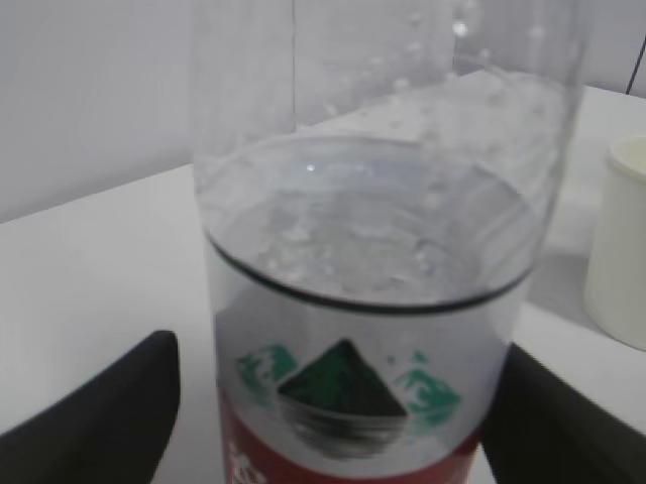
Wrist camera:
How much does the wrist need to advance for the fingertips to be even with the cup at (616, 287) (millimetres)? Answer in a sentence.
The forward distance from the fingertips along the tool axis to the cup at (616, 287) is 106 millimetres.
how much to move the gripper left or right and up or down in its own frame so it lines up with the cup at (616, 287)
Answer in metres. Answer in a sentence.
To center the cup at (616, 287) on the tool axis, the gripper moves 0.133 metres right and 0.037 metres down.
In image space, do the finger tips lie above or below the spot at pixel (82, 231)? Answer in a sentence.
In the picture, the finger tips are below the spot at pixel (82, 231).
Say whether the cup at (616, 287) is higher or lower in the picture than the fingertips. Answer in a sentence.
In the picture, the cup at (616, 287) appears higher than the fingertips.
